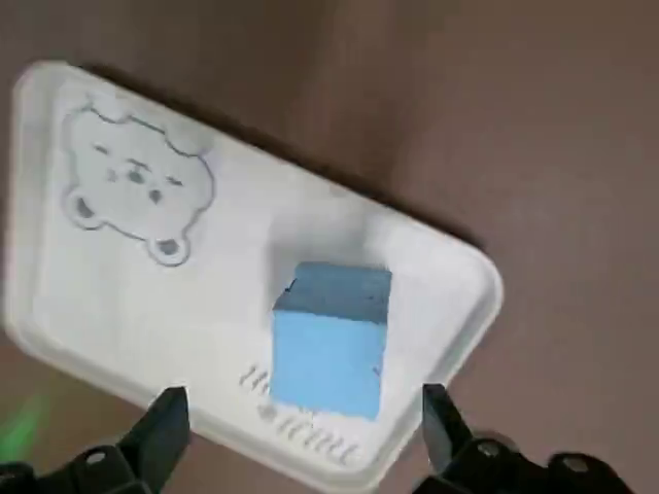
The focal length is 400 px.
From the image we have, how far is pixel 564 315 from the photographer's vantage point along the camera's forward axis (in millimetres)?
248

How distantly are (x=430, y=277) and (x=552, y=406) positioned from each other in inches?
5.07

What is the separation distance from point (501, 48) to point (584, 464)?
0.192 m

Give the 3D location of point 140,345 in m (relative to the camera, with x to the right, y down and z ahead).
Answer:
(-0.152, 0.077, 0.317)

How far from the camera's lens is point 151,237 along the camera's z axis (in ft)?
0.919

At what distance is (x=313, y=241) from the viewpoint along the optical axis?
258 millimetres

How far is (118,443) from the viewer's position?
10.8cm

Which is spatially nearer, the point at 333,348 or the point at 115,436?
the point at 333,348

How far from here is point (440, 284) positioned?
25.3 cm

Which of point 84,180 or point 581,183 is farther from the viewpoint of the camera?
point 84,180

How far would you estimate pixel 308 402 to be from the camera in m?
0.222

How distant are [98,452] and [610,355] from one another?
0.924ft

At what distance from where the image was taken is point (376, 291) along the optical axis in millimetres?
231

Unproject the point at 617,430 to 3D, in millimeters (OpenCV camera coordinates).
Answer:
(196, 125, 271)

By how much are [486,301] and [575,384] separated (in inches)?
3.49

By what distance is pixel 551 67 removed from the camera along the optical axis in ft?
0.660

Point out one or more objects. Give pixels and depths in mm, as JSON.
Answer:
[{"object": "blue block", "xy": [326, 357], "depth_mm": 210}]

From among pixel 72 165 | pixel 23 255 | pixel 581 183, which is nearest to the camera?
pixel 581 183
